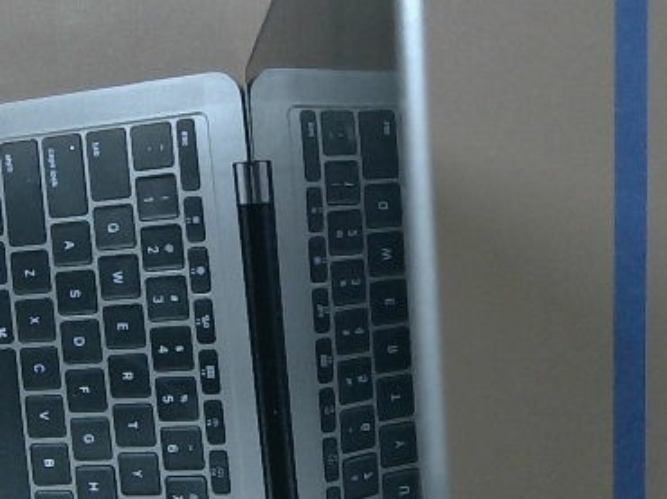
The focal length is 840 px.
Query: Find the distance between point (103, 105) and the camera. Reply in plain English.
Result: Roughly 12.5 inches from the viewpoint.
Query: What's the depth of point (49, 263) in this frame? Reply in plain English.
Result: 12.6 inches, roughly.
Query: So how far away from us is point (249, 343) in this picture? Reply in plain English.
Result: Close to 12.1 inches.
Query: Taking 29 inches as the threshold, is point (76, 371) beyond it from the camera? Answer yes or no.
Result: No
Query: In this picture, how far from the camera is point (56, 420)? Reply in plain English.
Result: About 12.7 inches.
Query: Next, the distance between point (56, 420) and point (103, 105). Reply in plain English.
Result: It's about 4.9 inches.
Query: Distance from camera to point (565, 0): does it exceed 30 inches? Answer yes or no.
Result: No
